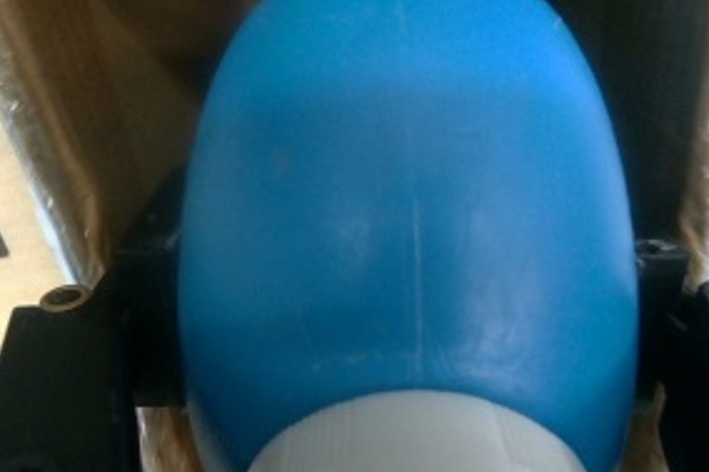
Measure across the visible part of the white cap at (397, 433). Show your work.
Physical size ~ 3.0 cm
Endpoints: (280, 433), (552, 433)
Size in the image = 552 - 280 = 272 px
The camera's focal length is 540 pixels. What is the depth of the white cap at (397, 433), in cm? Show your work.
Depth = focal length * physical size / size in the image = 540 * 3.0 / 272 = 6.0 cm
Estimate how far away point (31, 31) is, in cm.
7.9
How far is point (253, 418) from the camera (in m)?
0.066
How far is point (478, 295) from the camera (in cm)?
6.3
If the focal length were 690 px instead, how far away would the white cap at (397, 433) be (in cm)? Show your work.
Depth = focal length * physical size / size in the image = 690 * 3.0 / 272 = 7.6 cm
